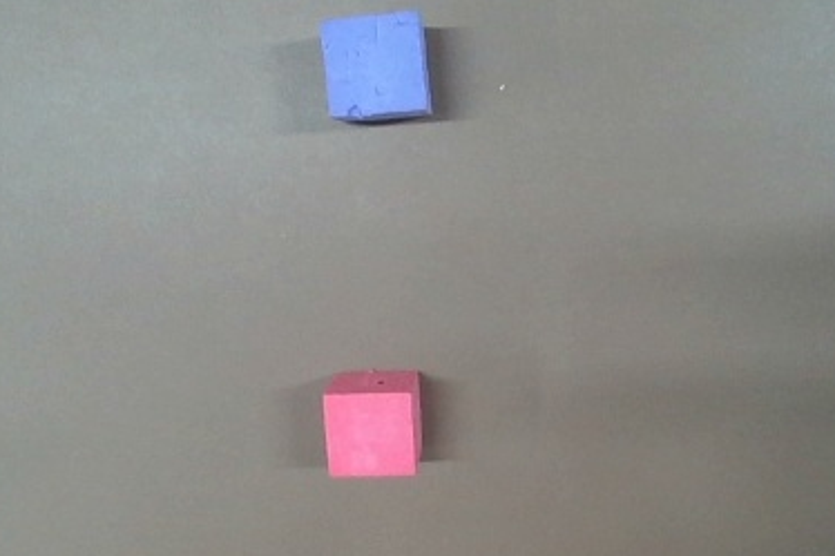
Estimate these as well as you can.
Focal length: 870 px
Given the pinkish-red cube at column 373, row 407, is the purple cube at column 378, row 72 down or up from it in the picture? Up.
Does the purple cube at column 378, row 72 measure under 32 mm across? No.
